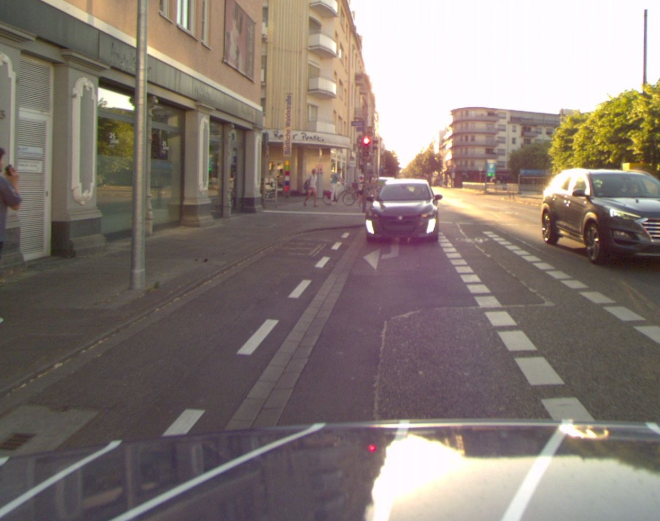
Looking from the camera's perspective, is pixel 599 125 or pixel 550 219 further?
pixel 599 125

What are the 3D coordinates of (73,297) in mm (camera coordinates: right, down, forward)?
(-3080, 399, 6707)

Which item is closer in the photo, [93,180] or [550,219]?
[93,180]

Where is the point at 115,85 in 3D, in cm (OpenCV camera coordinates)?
(-380, -319, 900)

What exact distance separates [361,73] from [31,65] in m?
49.4

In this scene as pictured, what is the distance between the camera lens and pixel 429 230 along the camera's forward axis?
36.8ft

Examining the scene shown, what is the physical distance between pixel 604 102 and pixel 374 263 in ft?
95.1

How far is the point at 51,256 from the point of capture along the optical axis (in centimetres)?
822

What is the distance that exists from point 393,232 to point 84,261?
583cm

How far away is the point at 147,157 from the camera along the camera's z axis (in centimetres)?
1077

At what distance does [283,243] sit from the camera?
37.5 feet

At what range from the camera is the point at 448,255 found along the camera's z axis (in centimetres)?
982

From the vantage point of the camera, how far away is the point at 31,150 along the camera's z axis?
768 cm

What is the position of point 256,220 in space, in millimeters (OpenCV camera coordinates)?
(-2283, -1395, 16510)

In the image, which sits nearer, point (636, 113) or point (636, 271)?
point (636, 271)

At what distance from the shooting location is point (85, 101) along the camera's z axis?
826cm

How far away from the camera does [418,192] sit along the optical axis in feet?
42.3

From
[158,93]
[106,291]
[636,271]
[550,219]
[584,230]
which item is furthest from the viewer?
[158,93]

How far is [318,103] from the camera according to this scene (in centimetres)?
3509

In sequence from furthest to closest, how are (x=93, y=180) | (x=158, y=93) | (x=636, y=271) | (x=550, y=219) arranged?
(x=158, y=93) → (x=550, y=219) → (x=93, y=180) → (x=636, y=271)

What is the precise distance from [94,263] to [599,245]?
8.28 metres

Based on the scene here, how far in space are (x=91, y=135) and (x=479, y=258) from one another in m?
7.28

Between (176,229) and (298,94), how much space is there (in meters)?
23.4
